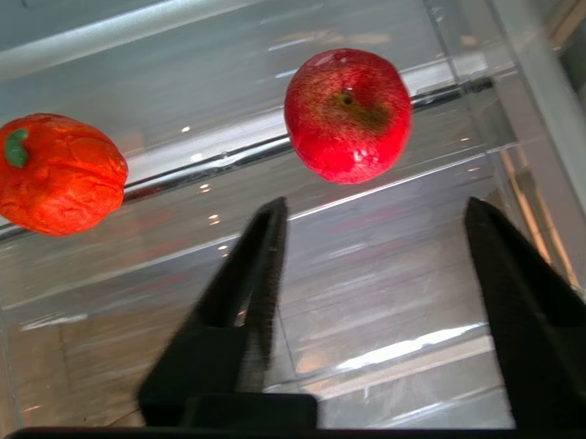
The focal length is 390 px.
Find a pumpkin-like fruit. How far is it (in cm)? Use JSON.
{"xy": [52, 174], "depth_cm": 24.1}
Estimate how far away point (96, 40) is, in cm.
27.8
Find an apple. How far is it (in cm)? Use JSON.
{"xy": [347, 116], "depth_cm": 21.7}
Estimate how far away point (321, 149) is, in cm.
22.2
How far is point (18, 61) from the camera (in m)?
0.273
